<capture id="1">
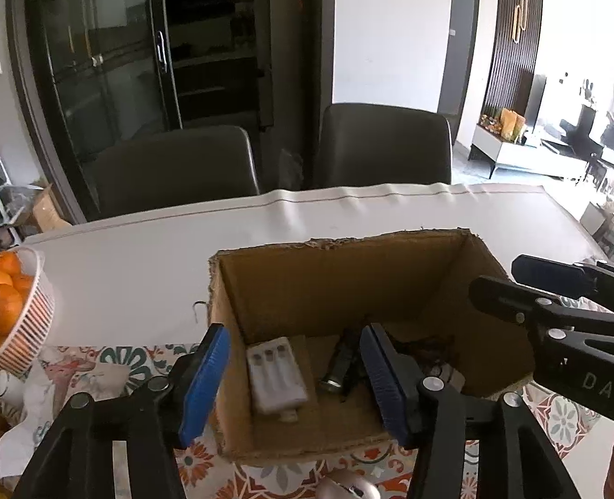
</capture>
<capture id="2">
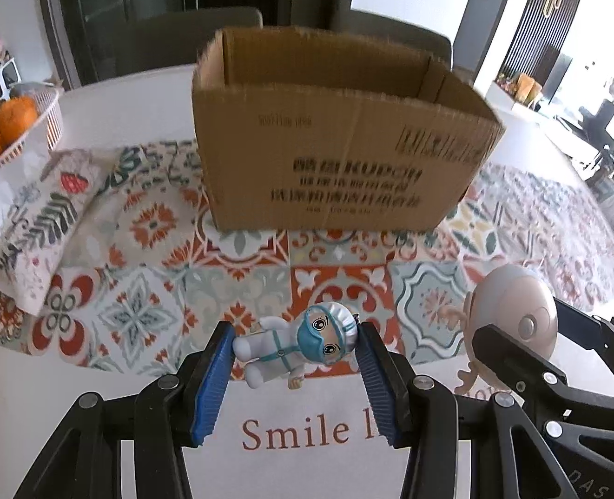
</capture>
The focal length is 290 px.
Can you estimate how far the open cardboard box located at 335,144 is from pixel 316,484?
25.0 centimetres.
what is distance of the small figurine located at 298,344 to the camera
10.4 centimetres.
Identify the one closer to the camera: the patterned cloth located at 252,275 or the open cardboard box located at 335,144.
The open cardboard box.
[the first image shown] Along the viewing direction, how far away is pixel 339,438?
23.7 centimetres.
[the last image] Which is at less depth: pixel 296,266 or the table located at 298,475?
The table located at 298,475.
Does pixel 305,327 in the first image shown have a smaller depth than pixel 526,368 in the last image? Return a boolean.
False
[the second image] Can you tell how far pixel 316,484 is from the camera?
16.2 centimetres.
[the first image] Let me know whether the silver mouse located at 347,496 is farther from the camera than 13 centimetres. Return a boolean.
True
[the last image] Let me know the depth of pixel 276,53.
24.2 centimetres.
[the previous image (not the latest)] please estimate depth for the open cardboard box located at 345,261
23.2 centimetres.
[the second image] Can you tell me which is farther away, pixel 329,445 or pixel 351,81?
Pixel 351,81.
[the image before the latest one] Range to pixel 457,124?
255.7 centimetres.
